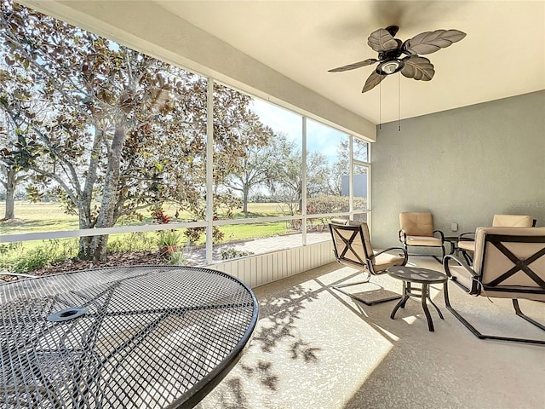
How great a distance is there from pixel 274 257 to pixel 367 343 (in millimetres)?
1841

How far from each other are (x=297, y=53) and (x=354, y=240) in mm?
2388

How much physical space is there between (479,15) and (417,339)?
310cm

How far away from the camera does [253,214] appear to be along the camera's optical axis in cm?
356

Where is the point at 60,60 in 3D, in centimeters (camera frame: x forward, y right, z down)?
(200, -166, -113)

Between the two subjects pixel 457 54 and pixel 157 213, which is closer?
pixel 157 213

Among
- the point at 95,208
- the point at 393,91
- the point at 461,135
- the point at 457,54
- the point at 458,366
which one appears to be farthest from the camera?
the point at 461,135

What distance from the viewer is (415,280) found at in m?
2.40

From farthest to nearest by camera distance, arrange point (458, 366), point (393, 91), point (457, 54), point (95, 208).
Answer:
point (393, 91) → point (457, 54) → point (95, 208) → point (458, 366)

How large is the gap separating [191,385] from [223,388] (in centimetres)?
133

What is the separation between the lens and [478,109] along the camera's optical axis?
4.81m

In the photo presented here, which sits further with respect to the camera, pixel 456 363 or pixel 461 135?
pixel 461 135

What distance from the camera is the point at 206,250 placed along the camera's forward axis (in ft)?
9.81

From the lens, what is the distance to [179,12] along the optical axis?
2.46 meters

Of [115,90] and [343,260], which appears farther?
[343,260]

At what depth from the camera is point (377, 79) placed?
9.59ft

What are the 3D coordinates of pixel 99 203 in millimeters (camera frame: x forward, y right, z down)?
(2230, -1514, -11)

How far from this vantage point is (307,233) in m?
4.43

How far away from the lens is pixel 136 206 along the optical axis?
2.45 m

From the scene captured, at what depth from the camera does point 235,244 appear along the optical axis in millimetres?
3346

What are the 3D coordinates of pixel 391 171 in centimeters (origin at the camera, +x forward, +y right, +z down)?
(589, 274, -76)

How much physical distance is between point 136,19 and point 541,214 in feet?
20.6

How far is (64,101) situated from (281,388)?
2632mm
